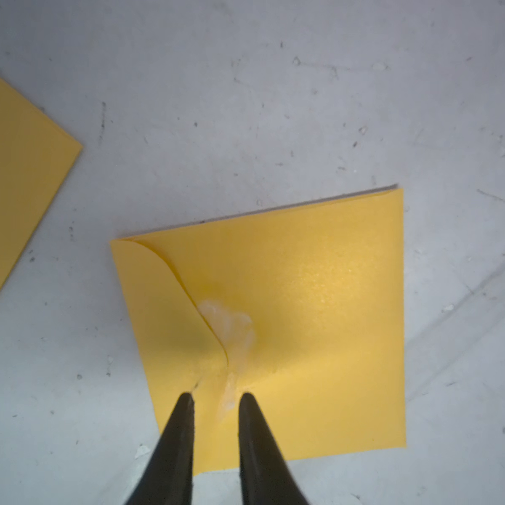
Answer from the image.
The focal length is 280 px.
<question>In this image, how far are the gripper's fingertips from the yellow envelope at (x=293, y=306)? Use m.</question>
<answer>0.046</answer>
